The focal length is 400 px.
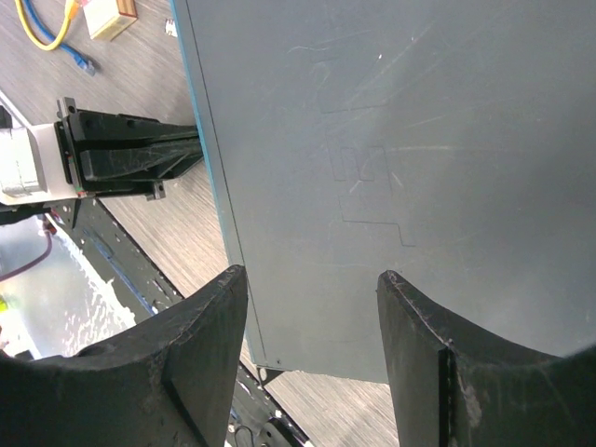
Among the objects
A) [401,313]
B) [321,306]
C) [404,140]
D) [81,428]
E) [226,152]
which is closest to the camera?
[81,428]

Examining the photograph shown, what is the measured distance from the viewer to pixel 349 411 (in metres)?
0.34

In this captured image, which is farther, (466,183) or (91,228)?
(91,228)

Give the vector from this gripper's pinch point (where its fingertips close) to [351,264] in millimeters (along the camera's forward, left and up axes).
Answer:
(112, -30, -7)

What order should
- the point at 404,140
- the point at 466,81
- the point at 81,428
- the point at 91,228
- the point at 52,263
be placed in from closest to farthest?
the point at 81,428 < the point at 466,81 < the point at 404,140 < the point at 91,228 < the point at 52,263

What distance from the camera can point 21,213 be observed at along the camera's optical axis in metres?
0.38

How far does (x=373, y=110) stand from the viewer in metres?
0.23

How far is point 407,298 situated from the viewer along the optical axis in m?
0.11

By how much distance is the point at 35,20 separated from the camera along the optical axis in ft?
1.87

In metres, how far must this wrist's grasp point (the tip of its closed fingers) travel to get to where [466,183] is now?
0.11

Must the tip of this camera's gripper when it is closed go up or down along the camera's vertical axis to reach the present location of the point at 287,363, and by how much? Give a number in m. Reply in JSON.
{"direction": "down", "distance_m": 0.090}

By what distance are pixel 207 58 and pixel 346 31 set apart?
0.13 meters

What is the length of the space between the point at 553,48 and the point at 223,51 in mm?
217

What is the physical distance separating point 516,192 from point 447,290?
65mm

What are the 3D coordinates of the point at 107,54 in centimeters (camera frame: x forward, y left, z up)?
(47.8, 22.0, 19.6)

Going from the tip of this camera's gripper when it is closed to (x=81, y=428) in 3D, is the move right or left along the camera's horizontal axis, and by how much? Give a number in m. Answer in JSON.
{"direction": "left", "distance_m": 0.033}

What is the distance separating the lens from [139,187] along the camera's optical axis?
1.225ft

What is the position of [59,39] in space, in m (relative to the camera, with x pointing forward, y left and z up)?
(0.526, 0.302, 0.234)

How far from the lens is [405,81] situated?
0.22 metres

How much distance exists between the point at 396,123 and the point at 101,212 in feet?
1.52

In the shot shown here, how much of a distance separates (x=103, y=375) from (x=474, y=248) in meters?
0.20

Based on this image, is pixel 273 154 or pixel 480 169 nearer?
pixel 480 169

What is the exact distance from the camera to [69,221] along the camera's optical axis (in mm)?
621

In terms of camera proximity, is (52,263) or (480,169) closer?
(480,169)

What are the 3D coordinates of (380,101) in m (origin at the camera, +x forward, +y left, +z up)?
(0.228, -0.047, 0.069)

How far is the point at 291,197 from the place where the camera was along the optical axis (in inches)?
11.11

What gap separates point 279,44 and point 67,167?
19.0cm
